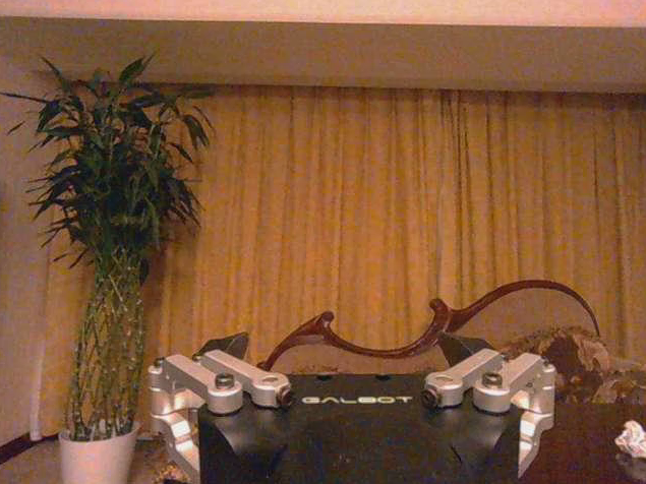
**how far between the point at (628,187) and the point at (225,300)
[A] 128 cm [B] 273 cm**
B

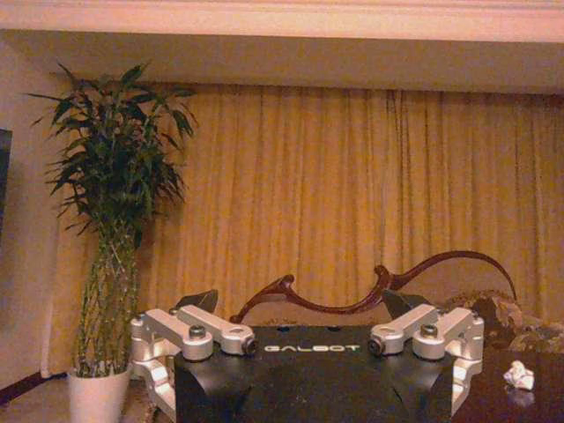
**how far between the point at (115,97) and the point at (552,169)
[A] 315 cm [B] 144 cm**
A

